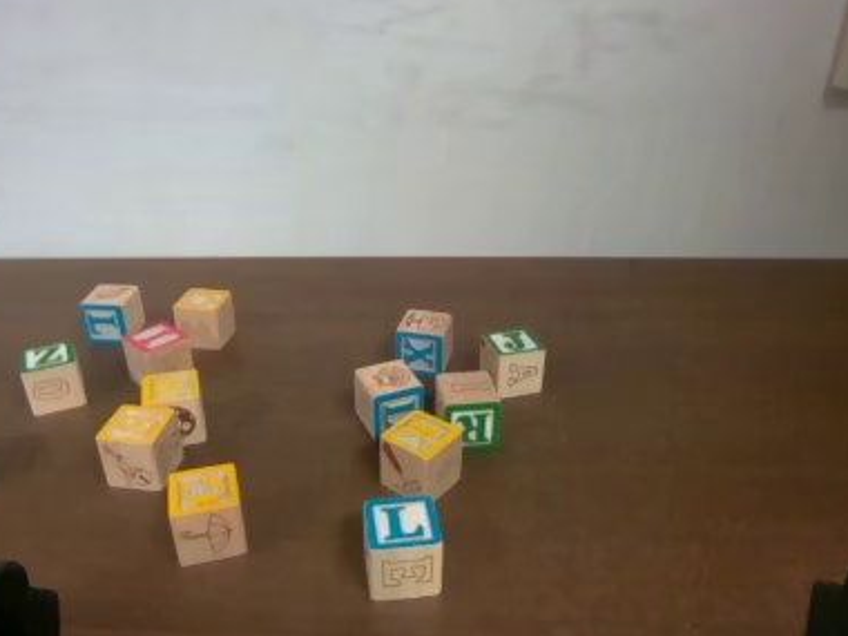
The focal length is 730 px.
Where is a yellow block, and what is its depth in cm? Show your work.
Position in the image: (201, 487)
Edges: (171, 495), (237, 484)
Size in pixels = √((237 - 171)² + (495 - 484)²) = 67 px
Actual size ≈ 3.0 cm
Depth = focal length × actual size / size in pixels = 730 × 3.0 / 67 = 32.7 cm
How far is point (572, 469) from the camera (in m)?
0.39
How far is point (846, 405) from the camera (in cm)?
43.6
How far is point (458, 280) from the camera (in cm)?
59.8
